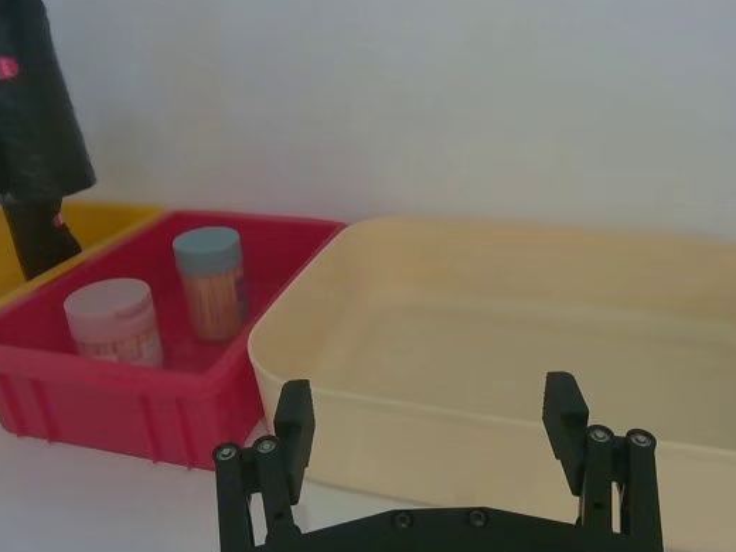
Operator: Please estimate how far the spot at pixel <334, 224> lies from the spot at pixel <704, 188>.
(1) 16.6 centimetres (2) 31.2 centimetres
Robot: 2
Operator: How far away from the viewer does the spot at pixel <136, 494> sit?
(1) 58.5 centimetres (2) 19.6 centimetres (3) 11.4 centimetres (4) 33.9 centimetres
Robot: 4
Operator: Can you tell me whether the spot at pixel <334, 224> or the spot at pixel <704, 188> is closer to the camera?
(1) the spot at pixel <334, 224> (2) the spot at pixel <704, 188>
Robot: 2
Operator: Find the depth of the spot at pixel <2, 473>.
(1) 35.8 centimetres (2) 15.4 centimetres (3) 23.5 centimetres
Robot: 1
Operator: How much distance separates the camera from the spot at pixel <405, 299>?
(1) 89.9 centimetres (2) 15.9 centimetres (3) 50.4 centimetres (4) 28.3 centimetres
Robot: 3
